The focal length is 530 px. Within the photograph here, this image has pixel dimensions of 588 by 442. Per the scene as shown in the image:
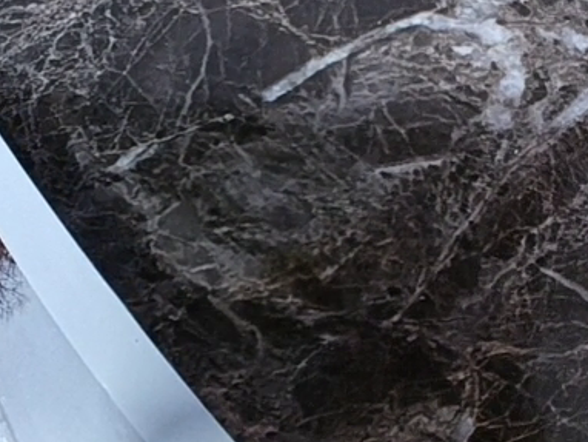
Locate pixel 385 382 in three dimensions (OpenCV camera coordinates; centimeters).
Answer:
(1.9, 3.2, 10.1)

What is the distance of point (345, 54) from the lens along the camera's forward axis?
0.11 m

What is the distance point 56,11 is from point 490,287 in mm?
128

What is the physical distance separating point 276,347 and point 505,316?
47 mm

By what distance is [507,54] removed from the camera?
4.04 inches

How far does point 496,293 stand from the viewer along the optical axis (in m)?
0.10

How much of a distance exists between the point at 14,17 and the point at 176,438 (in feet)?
0.40

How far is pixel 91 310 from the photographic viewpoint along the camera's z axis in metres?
0.11

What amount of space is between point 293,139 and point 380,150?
0.02 m

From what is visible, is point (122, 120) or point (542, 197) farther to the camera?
point (122, 120)

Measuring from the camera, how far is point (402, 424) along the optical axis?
0.327 ft

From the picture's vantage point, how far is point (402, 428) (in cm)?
10.0

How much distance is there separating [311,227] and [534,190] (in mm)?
46

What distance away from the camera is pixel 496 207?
10.0 cm

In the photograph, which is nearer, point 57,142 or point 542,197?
point 542,197

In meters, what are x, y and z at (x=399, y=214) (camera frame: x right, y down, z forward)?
(0.021, -0.001, 0.104)

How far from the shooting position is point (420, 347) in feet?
0.33

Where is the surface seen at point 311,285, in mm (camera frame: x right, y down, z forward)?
(4, 13, 106)

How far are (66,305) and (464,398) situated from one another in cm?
9.0

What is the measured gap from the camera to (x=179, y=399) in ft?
0.35
